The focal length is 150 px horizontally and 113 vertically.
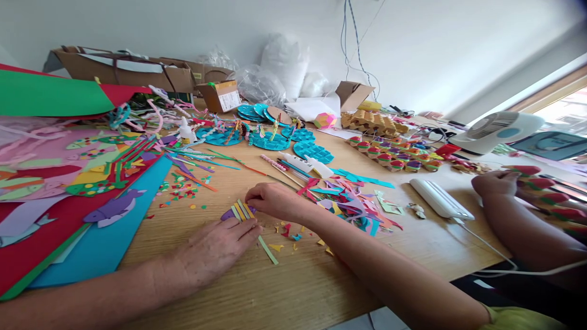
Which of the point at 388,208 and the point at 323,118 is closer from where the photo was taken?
the point at 388,208

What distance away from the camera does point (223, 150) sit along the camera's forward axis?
1.297ft

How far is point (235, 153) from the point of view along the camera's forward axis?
1.317ft

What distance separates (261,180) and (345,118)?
727 millimetres

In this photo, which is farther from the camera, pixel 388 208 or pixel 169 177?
pixel 388 208

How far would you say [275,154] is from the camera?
1.488 feet

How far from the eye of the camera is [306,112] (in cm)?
76.3

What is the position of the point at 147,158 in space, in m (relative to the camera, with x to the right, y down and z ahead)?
(-0.330, -0.020, 0.279)

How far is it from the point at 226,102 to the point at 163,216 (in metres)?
0.57

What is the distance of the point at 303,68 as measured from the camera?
0.81m

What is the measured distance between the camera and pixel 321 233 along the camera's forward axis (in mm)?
205

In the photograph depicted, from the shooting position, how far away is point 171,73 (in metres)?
0.39

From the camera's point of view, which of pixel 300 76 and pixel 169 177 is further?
pixel 300 76

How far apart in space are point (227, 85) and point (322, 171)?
1.794 ft

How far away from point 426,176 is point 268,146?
588 millimetres

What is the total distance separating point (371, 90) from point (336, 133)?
66.9cm

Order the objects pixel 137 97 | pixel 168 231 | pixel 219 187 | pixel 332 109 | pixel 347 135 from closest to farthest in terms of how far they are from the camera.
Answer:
1. pixel 168 231
2. pixel 219 187
3. pixel 137 97
4. pixel 347 135
5. pixel 332 109

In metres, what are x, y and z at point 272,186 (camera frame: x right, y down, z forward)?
(-0.035, 0.045, 0.238)

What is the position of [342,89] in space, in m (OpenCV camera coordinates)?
(0.290, -0.621, 0.987)

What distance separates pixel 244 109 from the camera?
62.6cm

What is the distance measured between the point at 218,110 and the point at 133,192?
51.3cm

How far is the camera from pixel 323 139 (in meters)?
0.67

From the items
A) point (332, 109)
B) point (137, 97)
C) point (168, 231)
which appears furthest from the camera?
point (332, 109)
